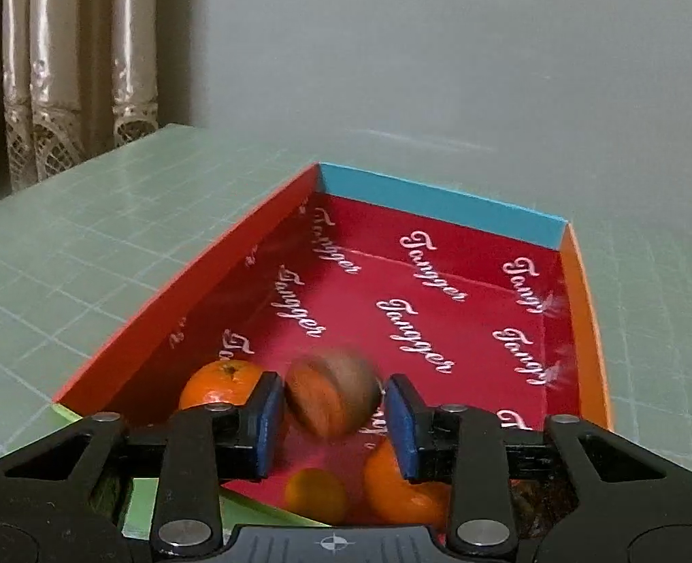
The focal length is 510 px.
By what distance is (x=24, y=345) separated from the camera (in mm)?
226

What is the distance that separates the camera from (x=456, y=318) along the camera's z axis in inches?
11.38

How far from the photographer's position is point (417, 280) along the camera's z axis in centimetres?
32.0

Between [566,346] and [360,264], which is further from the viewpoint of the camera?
[360,264]

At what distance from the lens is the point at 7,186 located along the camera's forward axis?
1.997ft

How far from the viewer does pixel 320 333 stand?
26.4 cm

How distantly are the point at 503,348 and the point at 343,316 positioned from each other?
0.091m

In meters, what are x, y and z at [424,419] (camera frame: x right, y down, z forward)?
(0.017, 0.030, 0.108)

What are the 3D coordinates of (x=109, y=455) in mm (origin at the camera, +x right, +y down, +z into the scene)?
(-41, 31, 78)

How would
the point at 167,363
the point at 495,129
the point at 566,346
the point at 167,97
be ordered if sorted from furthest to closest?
the point at 167,97 > the point at 495,129 > the point at 566,346 > the point at 167,363

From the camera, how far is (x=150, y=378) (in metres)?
0.181

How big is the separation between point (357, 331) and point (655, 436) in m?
0.170

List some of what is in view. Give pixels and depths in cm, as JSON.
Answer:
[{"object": "red box", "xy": [171, 311], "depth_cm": 19.1}, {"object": "tangerine", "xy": [220, 383], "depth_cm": 17.5}, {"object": "blurred brown fruit", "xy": [333, 390], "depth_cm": 14.3}]

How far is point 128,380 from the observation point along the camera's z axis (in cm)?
16.5

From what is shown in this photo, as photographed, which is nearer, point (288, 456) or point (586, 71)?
point (288, 456)

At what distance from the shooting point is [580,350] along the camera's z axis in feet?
0.673

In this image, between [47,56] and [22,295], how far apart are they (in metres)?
0.389

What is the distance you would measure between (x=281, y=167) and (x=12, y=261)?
0.874ft
